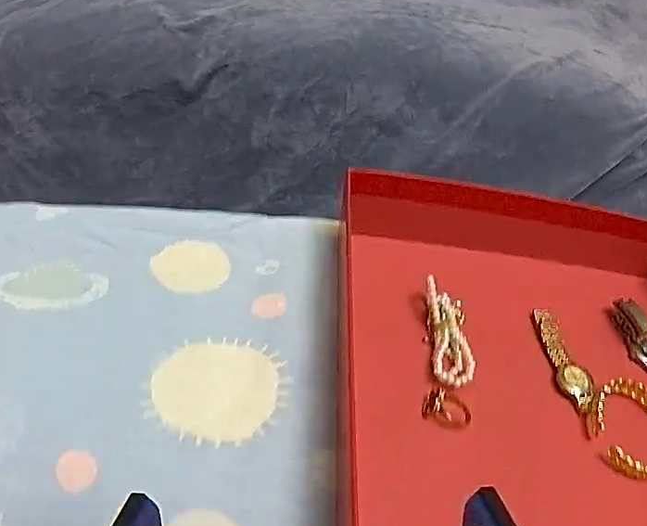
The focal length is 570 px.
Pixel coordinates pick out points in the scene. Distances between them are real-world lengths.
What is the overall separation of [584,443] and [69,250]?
12.48 inches

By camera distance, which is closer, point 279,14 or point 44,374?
point 44,374

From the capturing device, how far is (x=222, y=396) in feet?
0.864

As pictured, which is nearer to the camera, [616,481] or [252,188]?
[616,481]

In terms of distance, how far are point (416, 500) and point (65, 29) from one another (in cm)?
79.5

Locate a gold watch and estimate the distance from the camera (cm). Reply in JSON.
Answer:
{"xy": [561, 355], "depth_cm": 30.7}

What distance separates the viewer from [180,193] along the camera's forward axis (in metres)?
0.842

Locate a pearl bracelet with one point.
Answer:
[446, 340]

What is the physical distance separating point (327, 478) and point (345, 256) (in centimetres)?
11.1

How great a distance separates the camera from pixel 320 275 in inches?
13.36

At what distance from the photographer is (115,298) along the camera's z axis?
1.003ft

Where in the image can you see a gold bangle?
(639,429)

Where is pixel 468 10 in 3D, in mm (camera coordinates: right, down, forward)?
(237, -426, 871)

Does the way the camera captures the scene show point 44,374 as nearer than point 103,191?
Yes

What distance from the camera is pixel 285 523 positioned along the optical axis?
21.7cm

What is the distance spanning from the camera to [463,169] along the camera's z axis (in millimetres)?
805

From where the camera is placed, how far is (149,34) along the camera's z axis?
74.6 centimetres

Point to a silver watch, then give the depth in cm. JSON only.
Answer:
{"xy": [636, 335], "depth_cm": 31.8}

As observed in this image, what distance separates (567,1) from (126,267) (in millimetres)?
1059

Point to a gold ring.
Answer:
[446, 408]

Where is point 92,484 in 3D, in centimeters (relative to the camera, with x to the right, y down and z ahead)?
(-10.0, 9.2, 21.8)

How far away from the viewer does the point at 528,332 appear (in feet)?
1.061

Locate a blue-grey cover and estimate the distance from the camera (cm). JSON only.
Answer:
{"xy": [310, 14], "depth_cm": 77.6}
